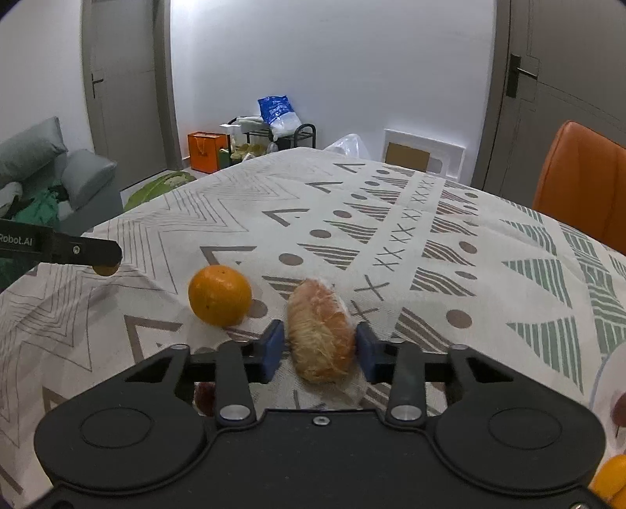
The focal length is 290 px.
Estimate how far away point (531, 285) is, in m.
0.20
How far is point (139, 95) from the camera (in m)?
1.86
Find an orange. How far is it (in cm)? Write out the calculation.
Position in the image: (220, 294)
Endpoints: (207, 322), (232, 268)
Size in the image = √((232 - 207)² + (322 - 268)²) = 60 px
Real size ≈ 3.5 cm
Depth = focal length × real size / size in the image = 290 × 3.5 / 60 = 16.9 cm
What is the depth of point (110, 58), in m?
1.46
